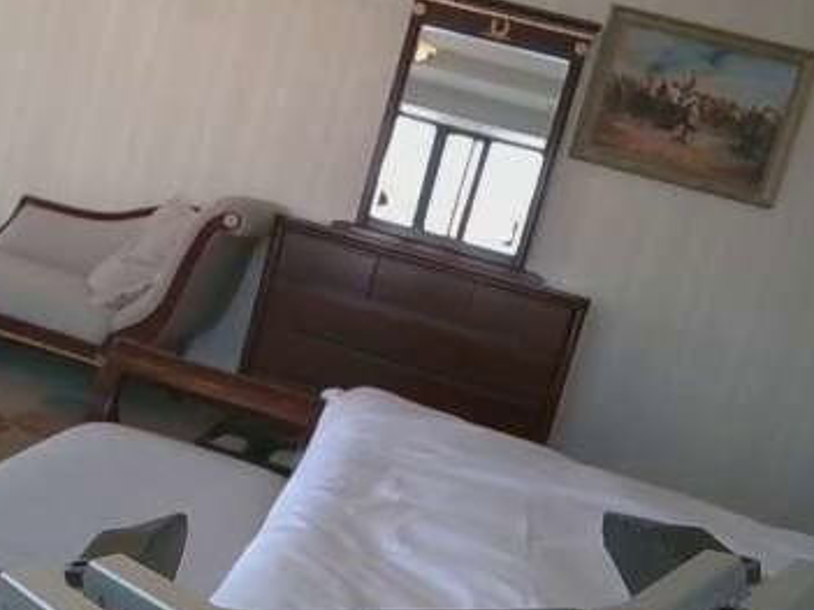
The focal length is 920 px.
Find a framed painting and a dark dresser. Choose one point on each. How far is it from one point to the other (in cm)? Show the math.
Framed painting: at (696, 103), depth ≈ 354.2 cm
Dark dresser: at (469, 339), depth ≈ 327.2 cm
Gap across the image ≈ 130.0 cm
Depth gap = 354.2 - 327.2 = 27.0 cm
Distance = √(gap across the image² + depth gap²) = √(130.0² + 27.0²) = 132.8 cm
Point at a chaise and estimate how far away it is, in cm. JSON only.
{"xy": [61, 281], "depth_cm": 347.4}
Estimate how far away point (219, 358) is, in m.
3.85
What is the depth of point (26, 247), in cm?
382.9
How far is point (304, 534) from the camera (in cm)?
105.6
